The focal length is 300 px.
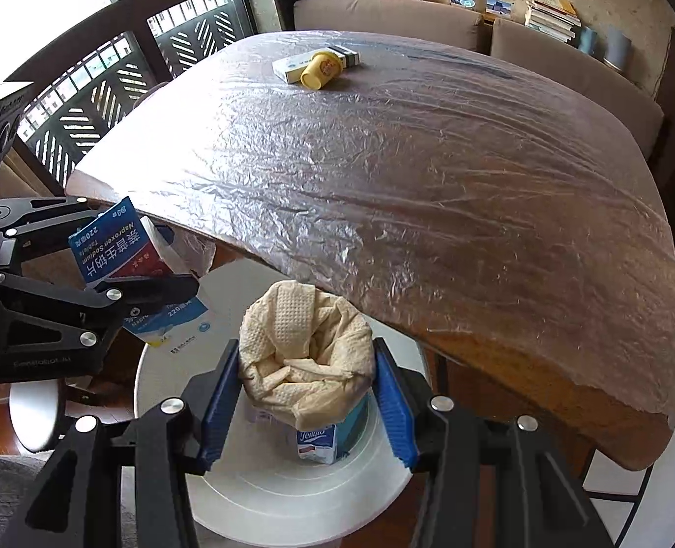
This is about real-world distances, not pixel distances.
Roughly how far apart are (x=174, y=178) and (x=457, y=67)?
351mm

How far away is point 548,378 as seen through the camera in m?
0.125

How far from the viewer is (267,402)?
0.095 metres

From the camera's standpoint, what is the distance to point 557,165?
0.200 m

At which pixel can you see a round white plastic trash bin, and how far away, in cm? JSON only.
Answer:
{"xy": [274, 500], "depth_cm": 23.1}

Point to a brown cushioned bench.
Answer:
[421,23]

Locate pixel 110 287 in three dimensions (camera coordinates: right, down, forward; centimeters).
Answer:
(-9.8, 0.6, 10.5)

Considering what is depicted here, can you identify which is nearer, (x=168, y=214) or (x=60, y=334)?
(x=60, y=334)

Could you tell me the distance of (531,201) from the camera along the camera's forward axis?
0.595ft

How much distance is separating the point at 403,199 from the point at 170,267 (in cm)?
14.4

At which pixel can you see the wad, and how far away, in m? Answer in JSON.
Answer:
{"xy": [306, 355], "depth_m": 0.106}

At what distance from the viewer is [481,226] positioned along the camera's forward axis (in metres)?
0.174

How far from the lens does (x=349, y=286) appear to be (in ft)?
0.534

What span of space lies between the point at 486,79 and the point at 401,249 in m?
0.287

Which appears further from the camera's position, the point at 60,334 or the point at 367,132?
the point at 367,132

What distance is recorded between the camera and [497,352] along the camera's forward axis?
137mm

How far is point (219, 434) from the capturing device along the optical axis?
0.234 ft

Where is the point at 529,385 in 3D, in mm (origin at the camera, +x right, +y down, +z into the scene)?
(100, 56, 126)

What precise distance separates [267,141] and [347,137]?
0.221ft

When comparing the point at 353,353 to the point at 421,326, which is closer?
the point at 353,353
